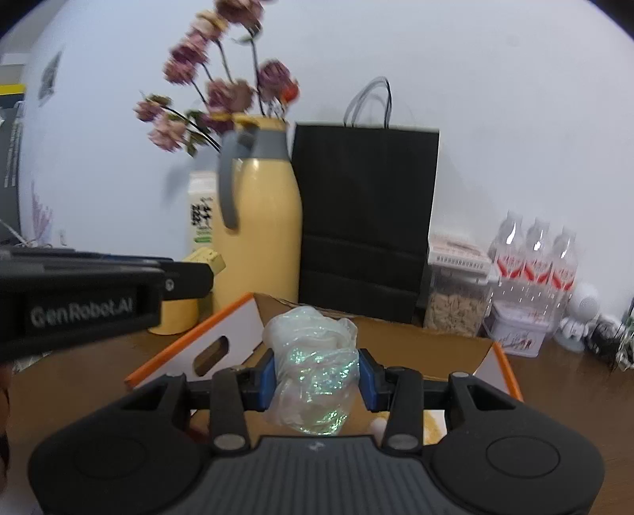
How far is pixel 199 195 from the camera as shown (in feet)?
1.60

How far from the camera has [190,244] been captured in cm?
51.4

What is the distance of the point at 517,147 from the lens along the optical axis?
41.9cm

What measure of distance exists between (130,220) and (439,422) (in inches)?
40.01

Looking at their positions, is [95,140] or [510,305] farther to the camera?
[95,140]

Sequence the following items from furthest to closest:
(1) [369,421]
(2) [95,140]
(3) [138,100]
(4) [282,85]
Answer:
(2) [95,140]
(3) [138,100]
(4) [282,85]
(1) [369,421]

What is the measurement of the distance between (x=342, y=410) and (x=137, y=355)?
0.34 metres

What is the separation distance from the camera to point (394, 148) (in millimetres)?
413

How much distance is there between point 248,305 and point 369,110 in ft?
1.43

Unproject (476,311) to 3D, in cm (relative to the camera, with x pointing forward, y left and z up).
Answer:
(42.2, -25.4, -4.1)

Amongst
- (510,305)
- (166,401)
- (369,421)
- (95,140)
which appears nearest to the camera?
(166,401)

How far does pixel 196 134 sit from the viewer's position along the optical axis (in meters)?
0.47

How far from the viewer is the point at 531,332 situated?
0.39 metres

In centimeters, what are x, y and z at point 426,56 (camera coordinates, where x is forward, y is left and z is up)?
(41.6, -21.5, 45.0)

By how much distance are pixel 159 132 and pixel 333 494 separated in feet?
1.79

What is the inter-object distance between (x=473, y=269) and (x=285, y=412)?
36.3 cm

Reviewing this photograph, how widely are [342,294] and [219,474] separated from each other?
1.555 feet

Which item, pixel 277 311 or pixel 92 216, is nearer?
pixel 277 311

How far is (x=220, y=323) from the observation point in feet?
1.07

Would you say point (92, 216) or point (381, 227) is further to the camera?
point (92, 216)

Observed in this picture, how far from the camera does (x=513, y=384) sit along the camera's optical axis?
0.23 m

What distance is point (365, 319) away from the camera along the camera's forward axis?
0.35 meters

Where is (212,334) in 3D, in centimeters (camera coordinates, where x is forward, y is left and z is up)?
(31.0, 11.7, -5.4)
